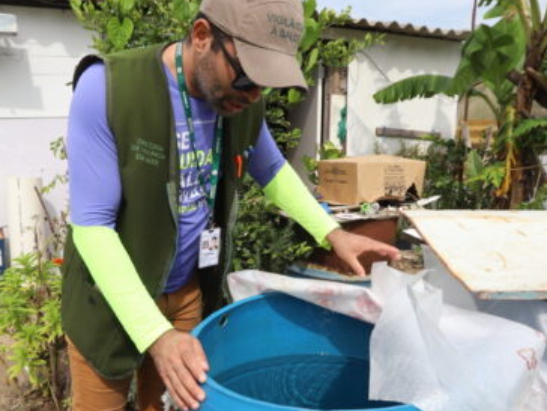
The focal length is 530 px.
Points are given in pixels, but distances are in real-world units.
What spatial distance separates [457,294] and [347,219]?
1897mm

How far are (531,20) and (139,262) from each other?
4030mm

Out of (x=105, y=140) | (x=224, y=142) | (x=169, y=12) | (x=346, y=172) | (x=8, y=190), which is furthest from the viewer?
(x=8, y=190)

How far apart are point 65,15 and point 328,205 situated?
133 inches

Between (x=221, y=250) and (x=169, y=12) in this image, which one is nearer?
(x=221, y=250)

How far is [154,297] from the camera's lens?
148 centimetres

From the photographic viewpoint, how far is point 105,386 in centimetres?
148

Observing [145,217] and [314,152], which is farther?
[314,152]

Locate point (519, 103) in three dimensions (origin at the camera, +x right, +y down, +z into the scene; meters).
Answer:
(1.88, -0.77, 4.46)

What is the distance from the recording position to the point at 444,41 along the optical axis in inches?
297

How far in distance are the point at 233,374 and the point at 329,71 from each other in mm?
4506

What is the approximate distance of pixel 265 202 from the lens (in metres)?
3.06

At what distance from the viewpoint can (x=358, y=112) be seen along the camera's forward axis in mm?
6512

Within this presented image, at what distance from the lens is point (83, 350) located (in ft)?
4.77

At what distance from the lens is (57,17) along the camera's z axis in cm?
540

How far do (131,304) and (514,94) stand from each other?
4.30 meters

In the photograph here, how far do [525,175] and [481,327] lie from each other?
3.72 m

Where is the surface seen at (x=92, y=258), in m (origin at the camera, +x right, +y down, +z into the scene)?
(-0.43, 0.12, 1.21)

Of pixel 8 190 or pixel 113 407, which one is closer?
pixel 113 407

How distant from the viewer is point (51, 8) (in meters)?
5.33

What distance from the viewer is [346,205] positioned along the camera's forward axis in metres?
4.20

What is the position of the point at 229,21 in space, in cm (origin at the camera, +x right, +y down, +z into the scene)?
(-10, -40, 123)

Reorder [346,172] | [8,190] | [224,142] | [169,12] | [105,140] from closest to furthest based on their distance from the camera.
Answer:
[105,140]
[224,142]
[169,12]
[346,172]
[8,190]
